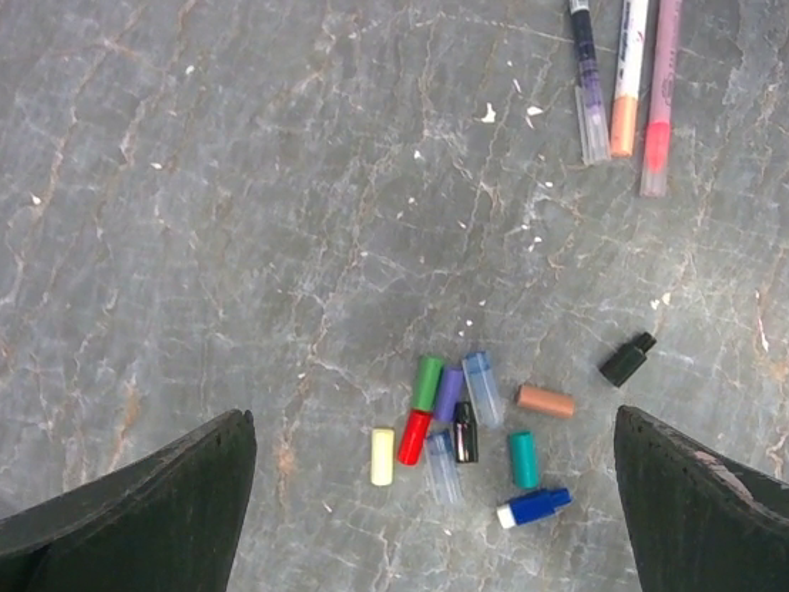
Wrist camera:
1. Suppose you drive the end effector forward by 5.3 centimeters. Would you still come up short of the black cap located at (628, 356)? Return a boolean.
True
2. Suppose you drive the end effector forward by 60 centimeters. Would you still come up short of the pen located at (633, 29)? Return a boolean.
False
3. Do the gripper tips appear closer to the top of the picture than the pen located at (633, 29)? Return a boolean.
False.
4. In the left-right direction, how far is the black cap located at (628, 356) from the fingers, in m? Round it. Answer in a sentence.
The lateral offset of the black cap located at (628, 356) from the gripper fingertips is 0.11 meters to the right.
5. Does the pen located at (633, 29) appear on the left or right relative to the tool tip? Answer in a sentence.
For alignment with the pen located at (633, 29), the direction of travel is right.
